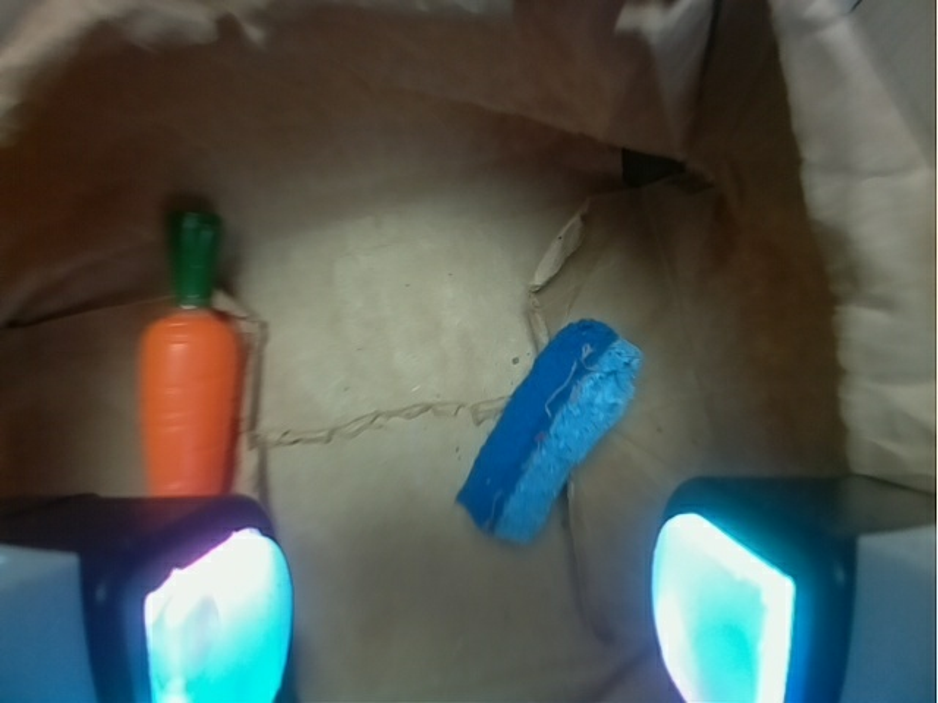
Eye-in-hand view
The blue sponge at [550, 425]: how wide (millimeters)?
It's about 28 mm across.

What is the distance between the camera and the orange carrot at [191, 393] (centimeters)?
14.6 cm from the camera.

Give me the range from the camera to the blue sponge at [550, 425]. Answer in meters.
About 0.136 m.

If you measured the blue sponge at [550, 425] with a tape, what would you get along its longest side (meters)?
0.068 m.

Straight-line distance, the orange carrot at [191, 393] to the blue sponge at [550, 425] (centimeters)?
The distance is about 10.9 cm.

